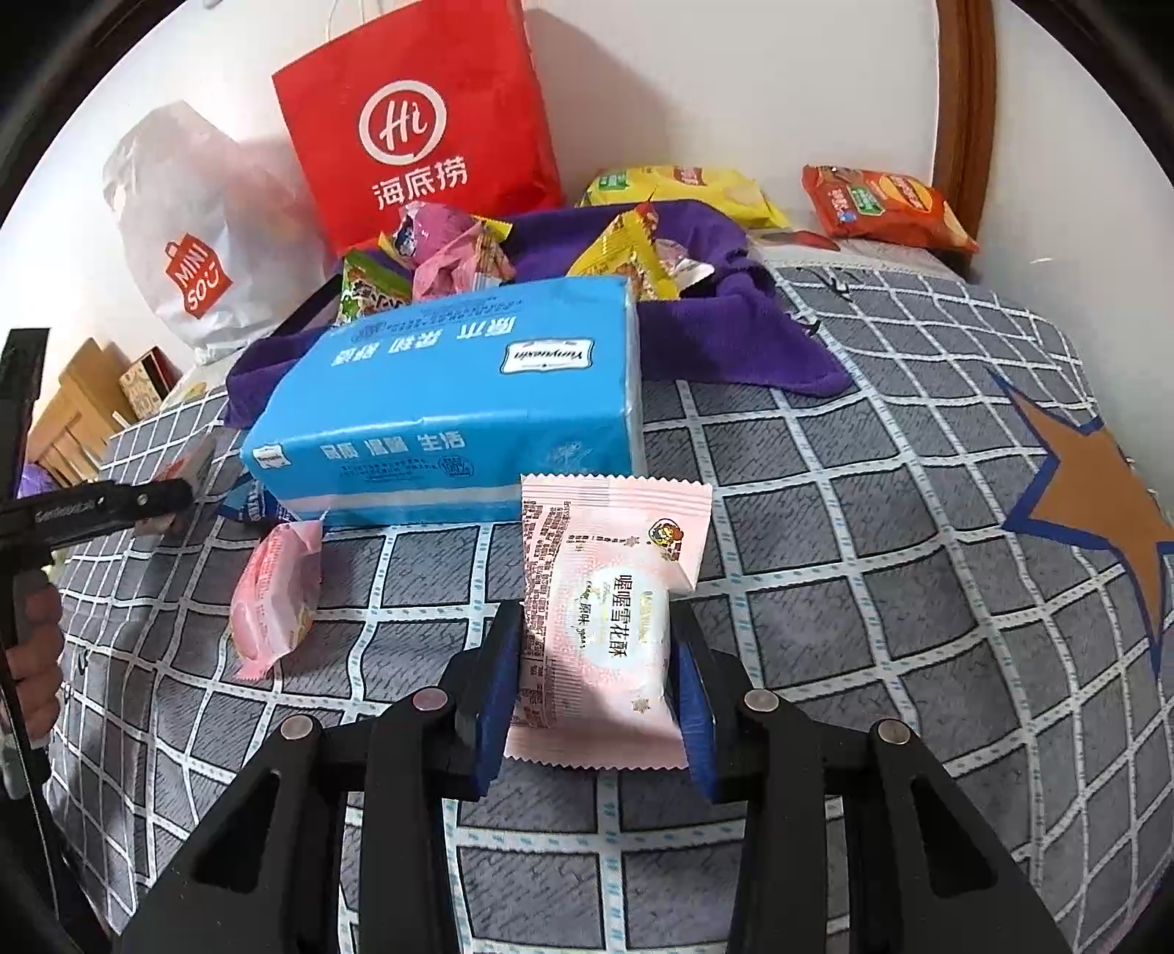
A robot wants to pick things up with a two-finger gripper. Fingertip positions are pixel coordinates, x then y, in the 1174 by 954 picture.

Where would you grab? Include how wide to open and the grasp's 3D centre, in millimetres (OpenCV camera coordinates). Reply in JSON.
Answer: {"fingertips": [[230, 642], [324, 652]], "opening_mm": 60, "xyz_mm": [-125, 57, 134]}

